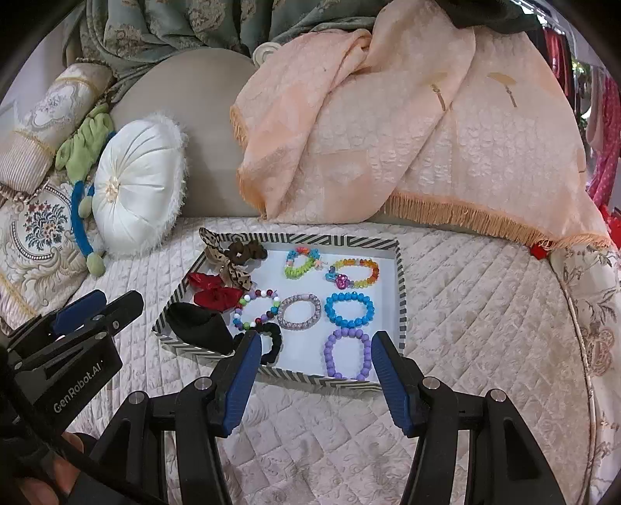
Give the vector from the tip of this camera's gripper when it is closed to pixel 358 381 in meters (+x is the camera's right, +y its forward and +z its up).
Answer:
(0.043, 0.083, -0.065)

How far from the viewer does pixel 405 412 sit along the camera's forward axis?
6.6cm

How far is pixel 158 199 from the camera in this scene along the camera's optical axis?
43.7 centimetres

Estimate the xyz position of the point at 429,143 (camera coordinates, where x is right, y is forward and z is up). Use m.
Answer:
(0.195, 0.322, 0.220)

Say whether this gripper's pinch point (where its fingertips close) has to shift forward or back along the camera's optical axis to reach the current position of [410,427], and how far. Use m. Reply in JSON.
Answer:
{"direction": "back", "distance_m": 0.068}

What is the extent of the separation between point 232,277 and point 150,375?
0.202 m

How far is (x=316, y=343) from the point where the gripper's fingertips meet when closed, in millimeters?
166

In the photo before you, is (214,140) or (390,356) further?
(214,140)

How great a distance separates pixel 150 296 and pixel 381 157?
1.615ft

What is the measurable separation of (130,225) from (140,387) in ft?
1.253

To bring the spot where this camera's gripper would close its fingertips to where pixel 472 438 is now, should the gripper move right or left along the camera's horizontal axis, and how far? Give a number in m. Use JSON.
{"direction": "right", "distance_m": 0.056}

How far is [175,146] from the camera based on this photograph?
1.425ft

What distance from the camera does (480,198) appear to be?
34.7cm

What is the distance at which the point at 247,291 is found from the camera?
14.08 inches

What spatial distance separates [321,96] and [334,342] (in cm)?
41.5

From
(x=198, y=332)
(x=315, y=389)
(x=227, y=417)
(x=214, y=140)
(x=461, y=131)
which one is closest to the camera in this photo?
(x=227, y=417)

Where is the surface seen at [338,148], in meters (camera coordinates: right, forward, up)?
(0.047, 0.387, 0.228)

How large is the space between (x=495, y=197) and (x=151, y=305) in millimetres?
675

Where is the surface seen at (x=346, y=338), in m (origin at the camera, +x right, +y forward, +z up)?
(0.042, 0.287, -0.078)

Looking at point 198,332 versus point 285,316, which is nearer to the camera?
point 198,332

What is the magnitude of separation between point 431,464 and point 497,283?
0.389 meters

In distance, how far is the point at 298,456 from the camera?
7.50 inches

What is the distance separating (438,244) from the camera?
1.293 ft

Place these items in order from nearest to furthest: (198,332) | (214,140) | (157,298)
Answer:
(198,332)
(157,298)
(214,140)

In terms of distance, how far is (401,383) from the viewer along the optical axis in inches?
3.00

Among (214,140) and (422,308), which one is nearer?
(422,308)

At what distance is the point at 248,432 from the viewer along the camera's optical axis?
0.699 feet
